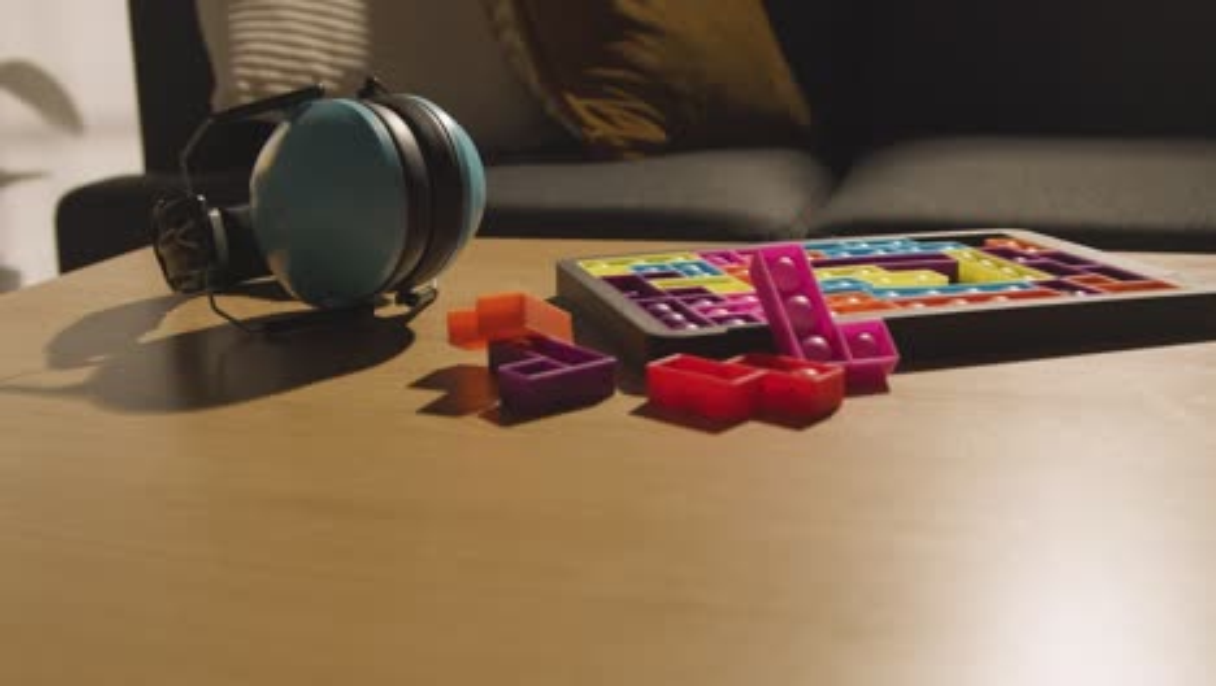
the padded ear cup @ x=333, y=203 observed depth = 79.3 centimeters
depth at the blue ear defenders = 79.3 centimeters
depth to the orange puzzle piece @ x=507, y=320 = 81.0 centimeters
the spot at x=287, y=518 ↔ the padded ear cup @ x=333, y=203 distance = 20.4 centimeters
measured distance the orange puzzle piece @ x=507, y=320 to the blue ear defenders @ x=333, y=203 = 8.9 centimeters
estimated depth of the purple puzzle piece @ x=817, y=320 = 76.6 centimeters
